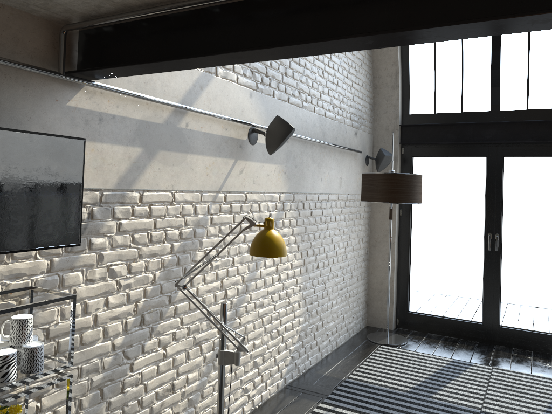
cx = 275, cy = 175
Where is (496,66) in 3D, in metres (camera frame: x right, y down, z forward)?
(2.62, -1.30, 5.67)

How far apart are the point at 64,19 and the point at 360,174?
4.34 m

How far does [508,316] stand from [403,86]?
3.77 metres

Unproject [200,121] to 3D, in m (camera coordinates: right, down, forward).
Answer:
(-0.49, -0.35, 3.10)

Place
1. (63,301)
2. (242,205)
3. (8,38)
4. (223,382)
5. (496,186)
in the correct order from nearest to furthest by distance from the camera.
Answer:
(8,38)
(63,301)
(223,382)
(242,205)
(496,186)

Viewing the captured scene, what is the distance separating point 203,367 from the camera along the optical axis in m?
3.19

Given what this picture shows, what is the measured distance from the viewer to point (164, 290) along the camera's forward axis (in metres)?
2.83

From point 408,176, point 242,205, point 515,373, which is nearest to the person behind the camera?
point 242,205

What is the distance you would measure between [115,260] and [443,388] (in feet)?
10.9

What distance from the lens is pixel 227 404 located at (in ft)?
11.3

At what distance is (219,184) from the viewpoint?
330cm

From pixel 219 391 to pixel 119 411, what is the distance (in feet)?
1.81

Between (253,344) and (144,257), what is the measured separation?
1.48 meters

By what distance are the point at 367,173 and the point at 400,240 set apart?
219 cm

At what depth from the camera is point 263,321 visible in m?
3.87

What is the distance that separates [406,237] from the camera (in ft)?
20.3

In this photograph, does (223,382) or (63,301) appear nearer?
(63,301)

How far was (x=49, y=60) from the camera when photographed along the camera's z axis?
2140 mm

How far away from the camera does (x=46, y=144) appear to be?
5.62 feet

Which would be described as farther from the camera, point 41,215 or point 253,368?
point 253,368

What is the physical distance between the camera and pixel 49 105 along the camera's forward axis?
2146 mm

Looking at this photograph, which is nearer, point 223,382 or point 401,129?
point 223,382

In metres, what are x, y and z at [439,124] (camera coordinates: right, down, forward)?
(2.05, -0.64, 5.98)
